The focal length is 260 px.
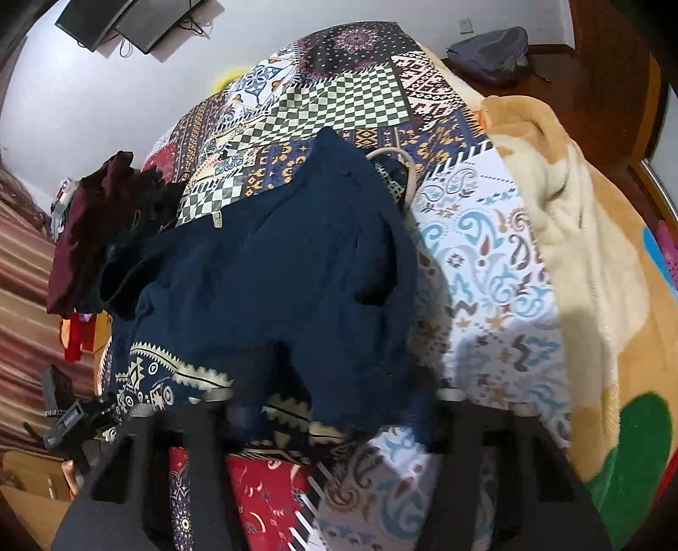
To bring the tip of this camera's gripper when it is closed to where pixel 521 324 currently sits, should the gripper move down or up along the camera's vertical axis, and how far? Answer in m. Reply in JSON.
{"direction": "up", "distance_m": 0.019}

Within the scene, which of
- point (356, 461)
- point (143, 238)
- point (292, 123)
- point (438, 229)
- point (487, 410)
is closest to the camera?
point (487, 410)

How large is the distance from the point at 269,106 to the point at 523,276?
48.6cm

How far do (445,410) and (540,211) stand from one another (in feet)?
0.380

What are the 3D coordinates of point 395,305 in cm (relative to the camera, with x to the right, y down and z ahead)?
(2.7, 1.0, 10.6)

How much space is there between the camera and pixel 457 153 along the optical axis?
151 mm

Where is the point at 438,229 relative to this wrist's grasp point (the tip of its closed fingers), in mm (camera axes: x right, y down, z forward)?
(57, -64, 3)

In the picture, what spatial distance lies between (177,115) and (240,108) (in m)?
1.022

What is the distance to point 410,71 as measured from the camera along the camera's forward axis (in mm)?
297

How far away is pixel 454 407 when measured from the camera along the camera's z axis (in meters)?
0.070

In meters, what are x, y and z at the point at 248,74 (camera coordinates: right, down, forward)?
(-0.179, -0.443, 0.410)

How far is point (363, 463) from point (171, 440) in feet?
0.248

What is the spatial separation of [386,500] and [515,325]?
8.6cm

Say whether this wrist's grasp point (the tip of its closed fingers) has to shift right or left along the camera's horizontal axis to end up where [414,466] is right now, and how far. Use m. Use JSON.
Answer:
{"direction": "right", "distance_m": 0.030}

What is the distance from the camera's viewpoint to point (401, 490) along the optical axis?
2.84 inches

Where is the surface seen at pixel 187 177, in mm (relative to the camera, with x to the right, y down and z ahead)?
(-290, -208, 439)

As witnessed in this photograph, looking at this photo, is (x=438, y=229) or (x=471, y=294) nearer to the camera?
(x=471, y=294)

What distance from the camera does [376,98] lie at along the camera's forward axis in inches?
11.84

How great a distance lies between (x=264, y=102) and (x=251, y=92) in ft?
0.154

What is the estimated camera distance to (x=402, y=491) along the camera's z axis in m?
0.071

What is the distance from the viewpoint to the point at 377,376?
0.092m

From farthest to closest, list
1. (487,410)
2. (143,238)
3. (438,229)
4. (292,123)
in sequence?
(292,123)
(143,238)
(438,229)
(487,410)

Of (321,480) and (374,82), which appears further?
(374,82)

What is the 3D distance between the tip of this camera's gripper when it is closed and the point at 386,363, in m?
0.040

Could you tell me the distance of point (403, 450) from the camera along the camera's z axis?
0.083 metres

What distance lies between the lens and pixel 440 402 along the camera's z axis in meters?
0.074

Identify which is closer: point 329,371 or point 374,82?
point 329,371
